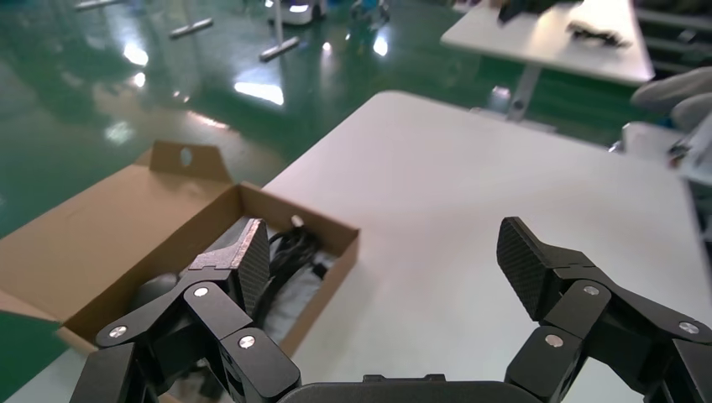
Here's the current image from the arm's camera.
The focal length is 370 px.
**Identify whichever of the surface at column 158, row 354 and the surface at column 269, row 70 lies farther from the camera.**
Probably the surface at column 269, row 70.

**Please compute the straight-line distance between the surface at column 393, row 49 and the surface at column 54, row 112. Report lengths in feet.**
They're about 8.4 feet apart.

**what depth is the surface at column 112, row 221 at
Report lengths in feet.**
Looks like 1.4 feet.

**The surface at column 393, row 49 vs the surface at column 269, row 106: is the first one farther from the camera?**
Yes.

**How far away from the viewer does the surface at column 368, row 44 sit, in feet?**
It's roughly 11.0 feet from the lens.

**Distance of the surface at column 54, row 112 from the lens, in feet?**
Maybe 7.4 feet.

